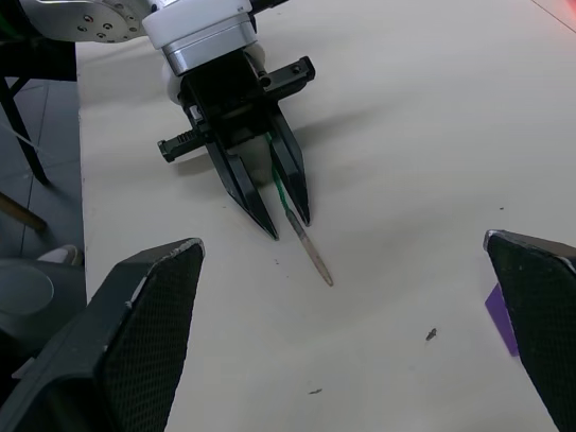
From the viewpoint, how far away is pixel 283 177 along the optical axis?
25.1 centimetres

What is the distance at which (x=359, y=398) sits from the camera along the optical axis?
7.37 inches

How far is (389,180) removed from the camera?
25.6 centimetres

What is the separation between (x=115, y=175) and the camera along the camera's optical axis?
28.8 centimetres

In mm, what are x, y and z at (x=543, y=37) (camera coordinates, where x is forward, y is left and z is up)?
(323, -205, 143)

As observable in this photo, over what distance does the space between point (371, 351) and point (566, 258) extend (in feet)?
0.461

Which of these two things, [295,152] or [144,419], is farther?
[295,152]

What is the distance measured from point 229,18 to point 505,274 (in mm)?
148

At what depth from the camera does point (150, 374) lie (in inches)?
2.77

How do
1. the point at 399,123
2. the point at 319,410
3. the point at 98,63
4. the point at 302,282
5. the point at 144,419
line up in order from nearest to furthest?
1. the point at 144,419
2. the point at 319,410
3. the point at 302,282
4. the point at 399,123
5. the point at 98,63

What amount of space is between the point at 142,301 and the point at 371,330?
0.157 meters

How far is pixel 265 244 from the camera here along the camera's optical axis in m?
0.241

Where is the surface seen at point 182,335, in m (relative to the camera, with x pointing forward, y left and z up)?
(0.089, 0.022, -0.025)

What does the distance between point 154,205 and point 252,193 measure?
0.071 metres

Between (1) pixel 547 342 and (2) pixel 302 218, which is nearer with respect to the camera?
(1) pixel 547 342

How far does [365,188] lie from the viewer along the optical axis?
255 mm

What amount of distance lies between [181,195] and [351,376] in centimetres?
15.2

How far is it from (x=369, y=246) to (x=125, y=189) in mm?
164

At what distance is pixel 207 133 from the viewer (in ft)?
0.801

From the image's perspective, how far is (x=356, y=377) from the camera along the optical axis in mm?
193

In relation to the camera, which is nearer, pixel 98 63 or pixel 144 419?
pixel 144 419

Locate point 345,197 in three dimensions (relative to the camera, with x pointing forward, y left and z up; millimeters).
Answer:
(253, -35, 11)

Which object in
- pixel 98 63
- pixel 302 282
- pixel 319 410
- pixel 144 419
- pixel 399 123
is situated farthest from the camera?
pixel 98 63
